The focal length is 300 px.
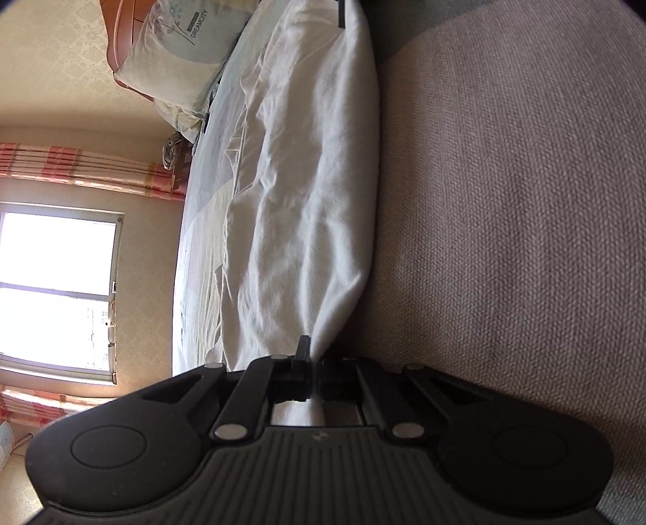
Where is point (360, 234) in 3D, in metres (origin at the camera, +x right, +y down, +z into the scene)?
(0.017, -0.016, 0.121)

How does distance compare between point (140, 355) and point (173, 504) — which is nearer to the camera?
point (173, 504)

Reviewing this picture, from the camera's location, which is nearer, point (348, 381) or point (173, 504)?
point (173, 504)

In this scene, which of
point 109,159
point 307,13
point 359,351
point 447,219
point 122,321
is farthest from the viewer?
point 122,321

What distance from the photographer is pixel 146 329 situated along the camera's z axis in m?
2.072

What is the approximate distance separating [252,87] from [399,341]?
31.9 centimetres

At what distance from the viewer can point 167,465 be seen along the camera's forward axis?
44 mm

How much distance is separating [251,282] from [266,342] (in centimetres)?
5.6

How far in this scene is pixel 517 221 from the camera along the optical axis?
70mm

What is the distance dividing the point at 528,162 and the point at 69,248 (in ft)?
8.898

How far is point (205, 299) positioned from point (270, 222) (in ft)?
0.937

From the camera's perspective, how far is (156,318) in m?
2.112

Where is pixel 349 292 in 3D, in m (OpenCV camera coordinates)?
(0.012, 0.008, 0.120)

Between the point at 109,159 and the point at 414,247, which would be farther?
the point at 109,159

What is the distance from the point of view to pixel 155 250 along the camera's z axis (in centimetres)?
210.5

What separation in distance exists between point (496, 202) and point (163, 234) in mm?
2434

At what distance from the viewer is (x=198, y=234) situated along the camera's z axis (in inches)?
22.47

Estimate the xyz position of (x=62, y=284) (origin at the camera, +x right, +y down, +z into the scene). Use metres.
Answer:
(-2.085, 0.099, 1.774)

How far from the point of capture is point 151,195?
1.972 m

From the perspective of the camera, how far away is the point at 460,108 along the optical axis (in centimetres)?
8.7

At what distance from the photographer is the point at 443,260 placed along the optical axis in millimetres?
95

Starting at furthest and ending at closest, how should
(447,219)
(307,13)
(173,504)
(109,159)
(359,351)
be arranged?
(109,159), (307,13), (359,351), (447,219), (173,504)

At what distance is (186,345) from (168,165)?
143.8 cm
